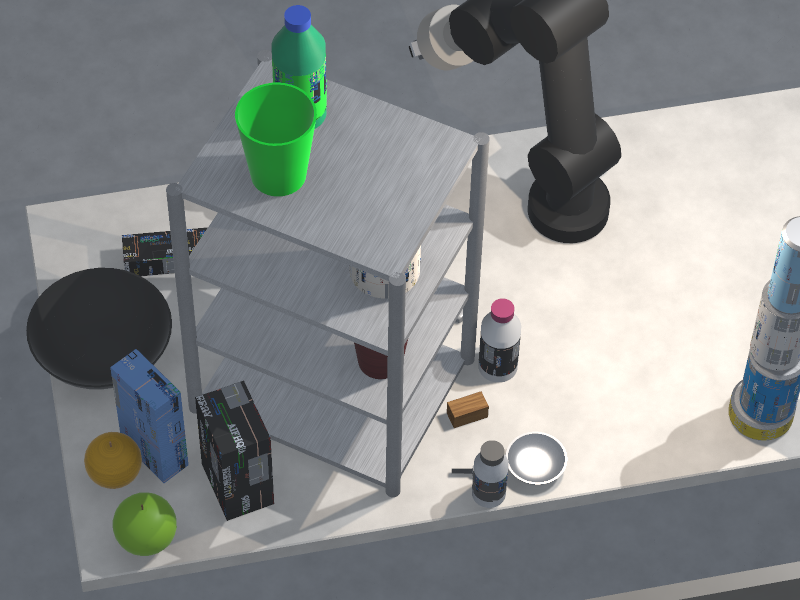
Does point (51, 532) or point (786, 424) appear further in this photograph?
point (51, 532)

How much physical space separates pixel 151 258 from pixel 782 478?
1348mm

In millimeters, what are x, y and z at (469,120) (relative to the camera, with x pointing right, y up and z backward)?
(130, 335, -4610)

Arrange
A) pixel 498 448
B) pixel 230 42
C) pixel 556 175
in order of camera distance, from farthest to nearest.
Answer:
pixel 230 42 > pixel 556 175 > pixel 498 448

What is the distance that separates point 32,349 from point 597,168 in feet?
2.566

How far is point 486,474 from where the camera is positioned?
308.2 centimetres

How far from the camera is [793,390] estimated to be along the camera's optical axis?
3.123m

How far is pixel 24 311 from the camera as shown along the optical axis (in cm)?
434.7

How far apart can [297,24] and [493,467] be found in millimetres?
646

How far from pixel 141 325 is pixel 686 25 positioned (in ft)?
5.935

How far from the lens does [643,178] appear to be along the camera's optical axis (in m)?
3.452

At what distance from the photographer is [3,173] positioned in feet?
14.839

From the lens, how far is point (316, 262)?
297.3 cm

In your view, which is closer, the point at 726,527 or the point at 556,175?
the point at 556,175

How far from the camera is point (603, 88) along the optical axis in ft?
15.284

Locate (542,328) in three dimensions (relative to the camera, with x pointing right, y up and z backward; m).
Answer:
(0.191, -0.038, -3.303)

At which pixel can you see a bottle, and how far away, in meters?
(301, 57), 2.792 meters

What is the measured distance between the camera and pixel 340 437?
3188mm
